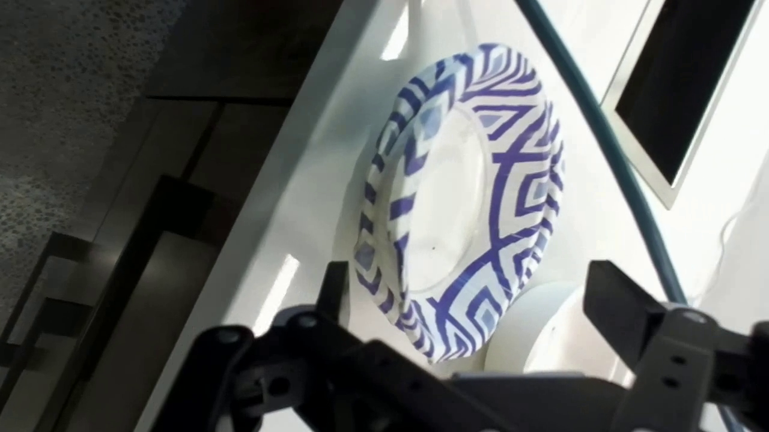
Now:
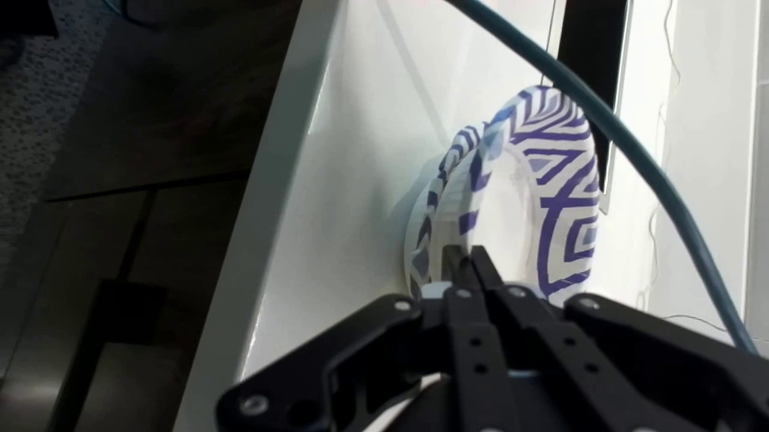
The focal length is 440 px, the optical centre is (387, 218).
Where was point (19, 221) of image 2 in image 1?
[123, 111]
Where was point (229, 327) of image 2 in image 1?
[249, 237]
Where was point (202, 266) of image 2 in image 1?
[244, 180]
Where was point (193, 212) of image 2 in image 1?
[248, 129]
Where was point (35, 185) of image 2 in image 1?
[139, 80]
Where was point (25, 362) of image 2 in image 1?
[109, 233]
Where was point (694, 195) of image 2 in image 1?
out of view
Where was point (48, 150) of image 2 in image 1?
[154, 49]
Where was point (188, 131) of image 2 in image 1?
[259, 52]
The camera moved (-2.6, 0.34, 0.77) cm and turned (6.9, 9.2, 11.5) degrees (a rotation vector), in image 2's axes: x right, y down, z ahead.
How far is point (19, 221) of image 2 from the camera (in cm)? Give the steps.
Same point in image 1: (123, 111)
Lens distortion: small
Without the rotation = (123, 111) rotated by (-6.9, -9.2, -11.5) degrees = (8, 224)
Shift in x = 8 - 19 = -11 px
Pixels from centre = 8 - 387 = -379 px
Depth = (focal length * move right - pixels from centre * move ahead) / shift = (440 * (-2.6) - (-379) * 0.77) / (-11) = (-1144 - (-291.83)) / (-11) = -852.17 / (-11) = 77.5 cm
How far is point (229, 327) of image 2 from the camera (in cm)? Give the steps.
Same point in image 1: (249, 237)
Lens distortion: small
Without the rotation = (249, 237) rotated by (-6.9, -9.2, -11.5) degrees = (177, 331)
Shift in x = 177 - 229 = -52 px
Pixels from centre = 177 - 387 = -210 px
Depth = (focal length * move right - pixels from centre * move ahead) / shift = (440 * (-2.6) - (-210) * 0.77) / (-52) = (-1144 - (-161.7)) / (-52) = -982.3 / (-52) = 18.9 cm
